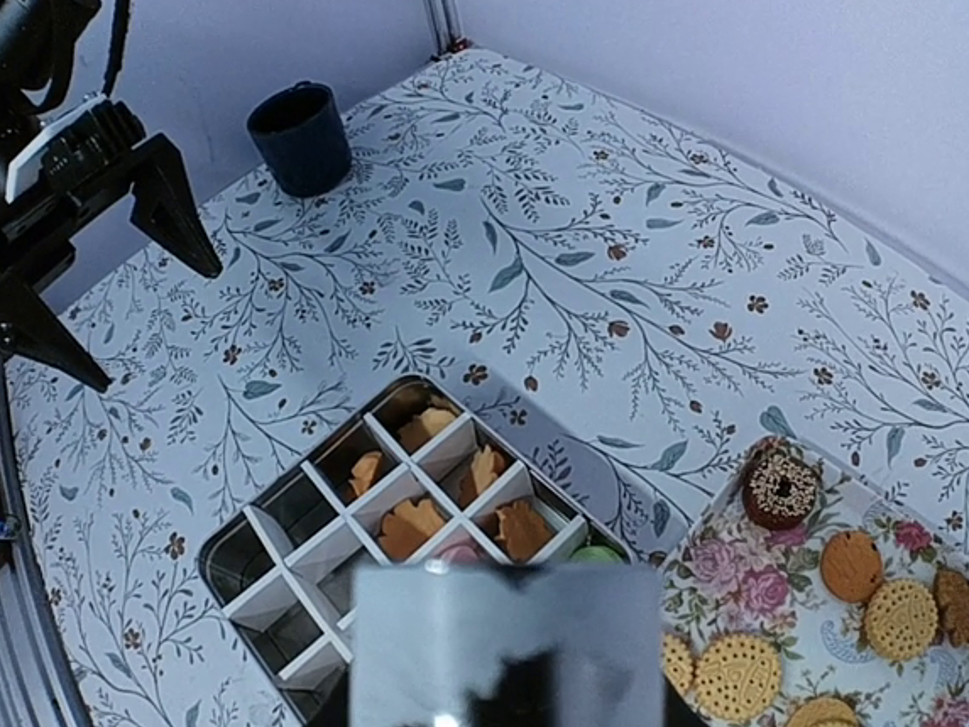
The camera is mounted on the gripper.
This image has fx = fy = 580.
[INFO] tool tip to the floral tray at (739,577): 9.9 inches
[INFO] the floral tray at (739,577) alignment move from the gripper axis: right by 5.4 inches, down by 6.4 inches
